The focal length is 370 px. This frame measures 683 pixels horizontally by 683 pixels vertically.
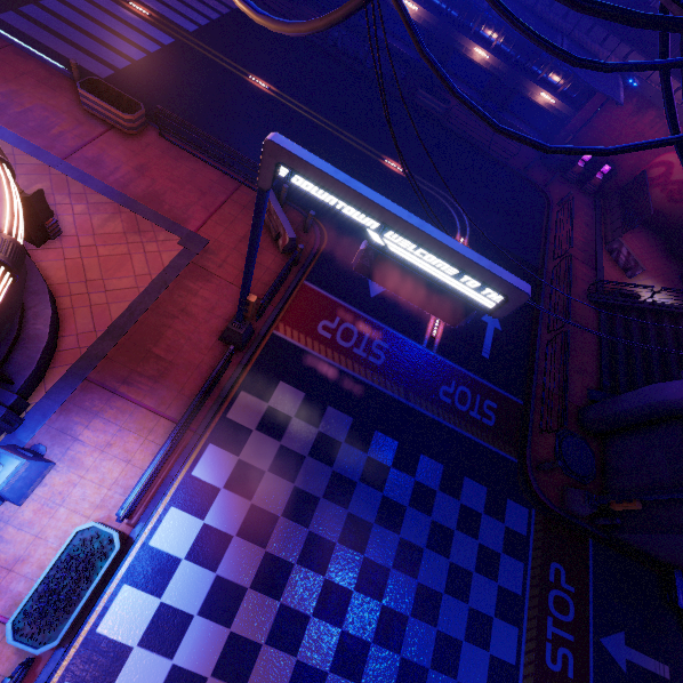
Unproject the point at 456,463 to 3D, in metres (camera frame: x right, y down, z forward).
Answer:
(4.11, 4.35, 12.92)

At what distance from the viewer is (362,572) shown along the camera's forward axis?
10.4 metres

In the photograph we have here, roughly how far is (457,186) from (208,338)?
652 inches

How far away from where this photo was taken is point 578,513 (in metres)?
13.2

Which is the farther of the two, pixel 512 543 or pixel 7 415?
pixel 512 543

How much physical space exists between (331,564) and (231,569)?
8.94 feet

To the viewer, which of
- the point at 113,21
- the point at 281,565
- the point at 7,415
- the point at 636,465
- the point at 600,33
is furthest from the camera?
the point at 600,33

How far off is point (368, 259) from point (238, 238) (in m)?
8.37

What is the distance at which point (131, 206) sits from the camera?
13037mm

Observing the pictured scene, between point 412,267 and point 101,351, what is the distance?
9.14m

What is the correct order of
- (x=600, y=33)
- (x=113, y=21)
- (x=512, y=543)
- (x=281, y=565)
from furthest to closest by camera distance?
(x=600, y=33)
(x=113, y=21)
(x=512, y=543)
(x=281, y=565)

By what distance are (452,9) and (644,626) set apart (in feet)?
103

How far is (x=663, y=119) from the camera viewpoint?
21.8 metres

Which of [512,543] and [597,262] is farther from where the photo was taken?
[597,262]

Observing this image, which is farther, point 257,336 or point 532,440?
point 532,440

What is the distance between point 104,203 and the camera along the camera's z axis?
1275cm

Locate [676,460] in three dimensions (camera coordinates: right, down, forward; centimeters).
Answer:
(1164, 414, 1240)

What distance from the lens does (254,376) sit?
11.9 m

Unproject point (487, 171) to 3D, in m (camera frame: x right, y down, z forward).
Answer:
(9.05, -10.50, 22.62)

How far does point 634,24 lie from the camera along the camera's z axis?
177 inches

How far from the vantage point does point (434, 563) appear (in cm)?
1113

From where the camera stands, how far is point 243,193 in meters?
15.0

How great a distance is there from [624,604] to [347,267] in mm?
15969
